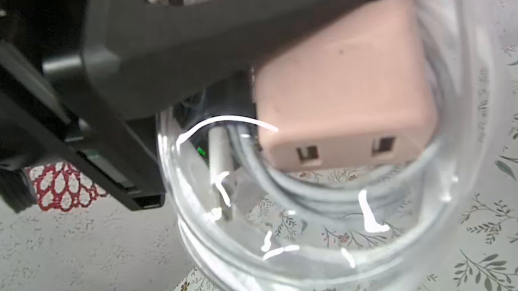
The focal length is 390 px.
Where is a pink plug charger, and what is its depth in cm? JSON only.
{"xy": [342, 94], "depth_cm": 8.8}
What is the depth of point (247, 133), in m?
0.099
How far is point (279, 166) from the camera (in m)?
0.098
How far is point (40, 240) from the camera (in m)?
0.608
